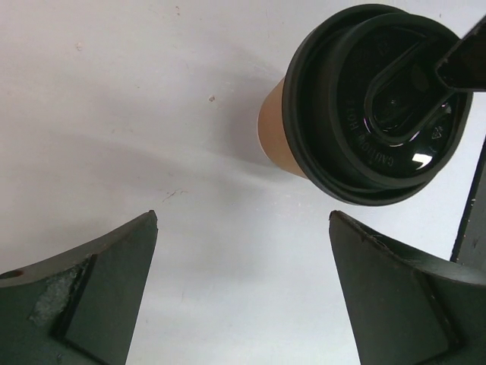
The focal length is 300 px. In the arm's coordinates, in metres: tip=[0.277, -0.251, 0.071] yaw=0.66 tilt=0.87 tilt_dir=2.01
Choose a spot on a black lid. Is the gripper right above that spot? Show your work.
Black lid: at (373, 125)
Where the gripper would land: (221, 206)
Error right in the picture ≈ 0.044 m
Error up in the picture ≈ 0.042 m
Picture right, in the arm's axes = (cos(yaw), sin(yaw)) = (cos(0.66), sin(0.66)) = (0.790, 0.613)
Picture up, in the arm's axes = (-sin(yaw), cos(yaw)) = (-0.613, 0.790)
Move = error right · picture right + error up · picture up = 0.044 · (0.790, 0.613) + 0.042 · (-0.613, 0.790) = (0.009, 0.060) m
New position = tip + move = (0.277, -0.251) + (0.009, 0.060) = (0.286, -0.191) m
Length of the move = √(0.009² + 0.060²) = 0.061 m
Lined up (within 0.02 m)? 0.061 ≥ 0.02, so no
